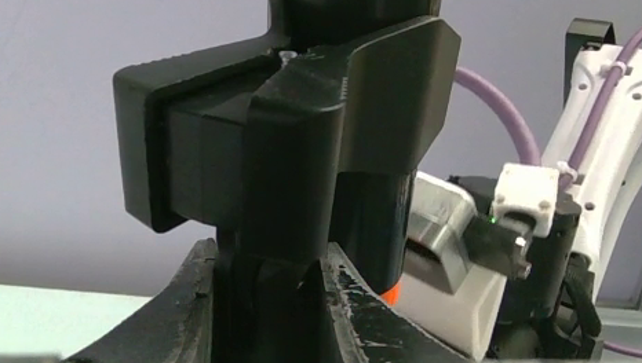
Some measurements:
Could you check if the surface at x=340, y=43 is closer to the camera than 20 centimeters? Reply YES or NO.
YES.
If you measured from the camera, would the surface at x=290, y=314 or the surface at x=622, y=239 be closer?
surface at x=290, y=314
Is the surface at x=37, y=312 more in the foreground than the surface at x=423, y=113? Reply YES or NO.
NO.
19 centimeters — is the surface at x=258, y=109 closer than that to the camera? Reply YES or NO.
YES.
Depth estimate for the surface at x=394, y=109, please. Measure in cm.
12.3
